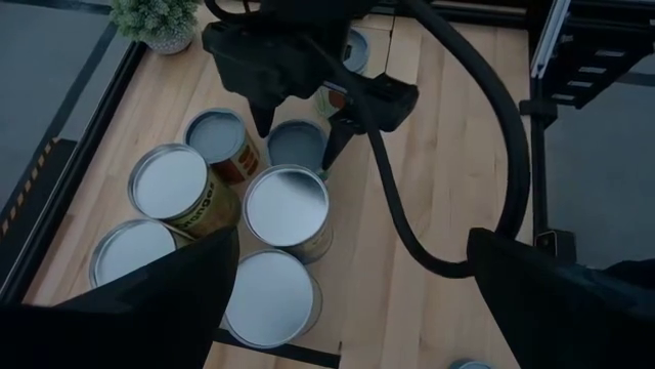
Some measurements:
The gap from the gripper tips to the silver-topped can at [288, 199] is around 16.5 cm.
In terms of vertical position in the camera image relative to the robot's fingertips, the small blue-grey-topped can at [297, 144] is further up.
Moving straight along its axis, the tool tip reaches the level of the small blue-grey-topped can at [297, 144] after 22.9 cm.
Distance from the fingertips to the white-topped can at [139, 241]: 22.0 cm.
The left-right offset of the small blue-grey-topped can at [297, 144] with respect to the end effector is 4.3 cm to the left.
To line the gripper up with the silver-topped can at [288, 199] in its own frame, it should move 4.4 cm to the left and 4.5 cm down.
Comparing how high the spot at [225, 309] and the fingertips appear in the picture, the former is lower.
